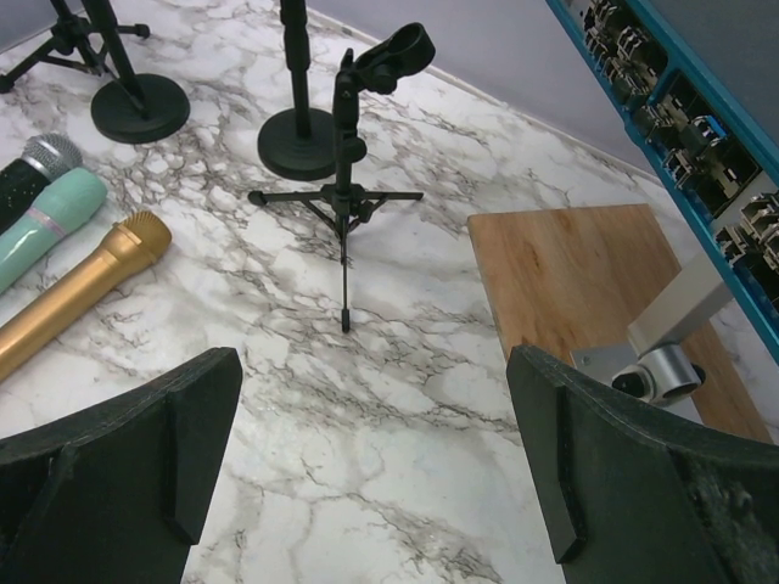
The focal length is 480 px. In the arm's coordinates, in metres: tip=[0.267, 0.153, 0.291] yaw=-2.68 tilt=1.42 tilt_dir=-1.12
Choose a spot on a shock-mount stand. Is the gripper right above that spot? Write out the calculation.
Shock-mount stand: at (407, 54)
Spot straight below the gripper: (351, 499)
Gap right in the picture ≈ 0.022 m
Gap up in the picture ≈ 0.240 m
Picture right, in the arm's axes = (cos(yaw), sin(yaw)) = (cos(-2.68), sin(-2.68)) = (-0.895, -0.445)
Picture up, in the arm's axes = (-sin(yaw), cos(yaw)) = (0.445, -0.895)
Move = gap right × picture right + gap up × picture up = 0.022 × (-0.895, -0.445) + 0.240 × (0.445, -0.895) = (0.087, -0.225) m
Target = tip + move = (0.267, 0.153) + (0.087, -0.225) = (0.354, -0.072) m
Length of the move = √(0.087² + (-0.225)²) = 0.241 m
Lined up (within 0.02 m)? 0.241 ≥ 0.02, so no
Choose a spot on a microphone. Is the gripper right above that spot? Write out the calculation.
Microphone: at (71, 200)
Spot straight below the gripper: (351, 499)
Gap right in the picture ≈ -0.283 m
Gap up in the picture ≈ 0.260 m
Picture right, in the arm's axes = (cos(yaw), sin(yaw)) = (cos(-2.68), sin(-2.68)) = (-0.895, -0.445)
Picture up, in the arm's axes = (-sin(yaw), cos(yaw)) = (0.445, -0.895)
Move = gap right × picture right + gap up × picture up = -0.283 × (-0.895, -0.445) + 0.260 × (0.445, -0.895) = (0.369, -0.107) m
Target = tip + move = (0.267, 0.153) + (0.369, -0.107) = (0.636, 0.046) m
Length of the move = √(0.369² + (-0.107)²) = 0.384 m
Lined up (within 0.02 m)? 0.384 ≥ 0.02, so no
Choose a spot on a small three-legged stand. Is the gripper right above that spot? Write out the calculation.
Small three-legged stand: at (353, 203)
Spot straight below the gripper: (351, 499)
Gap right in the picture ≈ -0.009 m
Gap up in the picture ≈ 0.247 m
Picture right, in the arm's axes = (cos(yaw), sin(yaw)) = (cos(-2.68), sin(-2.68)) = (-0.895, -0.445)
Picture up, in the arm's axes = (-sin(yaw), cos(yaw)) = (0.445, -0.895)
Move = gap right × picture right + gap up × picture up = -0.009 × (-0.895, -0.445) + 0.247 × (0.445, -0.895) = (0.118, -0.217) m
Target = tip + move = (0.267, 0.153) + (0.118, -0.217) = (0.385, -0.064) m
Length of the move = √(0.118² + (-0.217)²) = 0.247 m
Lined up (within 0.02 m)? 0.247 ≥ 0.02, so no
